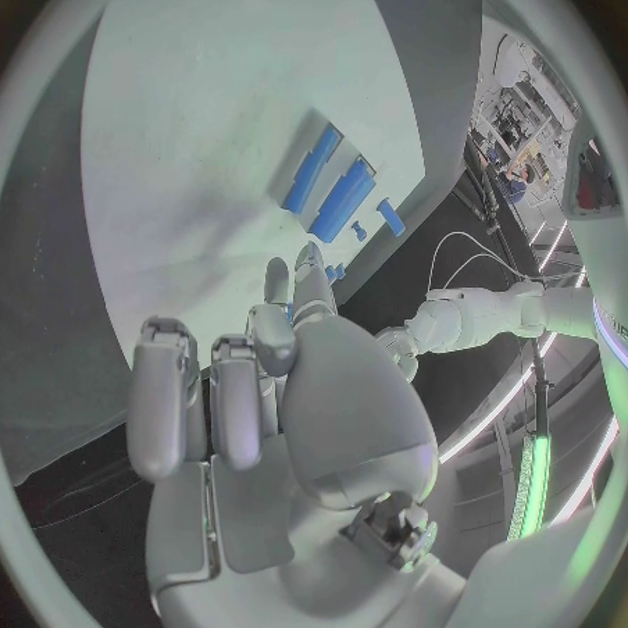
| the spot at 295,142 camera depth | 3.9 in |
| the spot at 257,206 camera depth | 4.8 in |
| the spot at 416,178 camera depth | 10.0 in |
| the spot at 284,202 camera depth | 4.7 in |
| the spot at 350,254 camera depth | 13.2 in |
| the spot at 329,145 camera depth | 3.9 in |
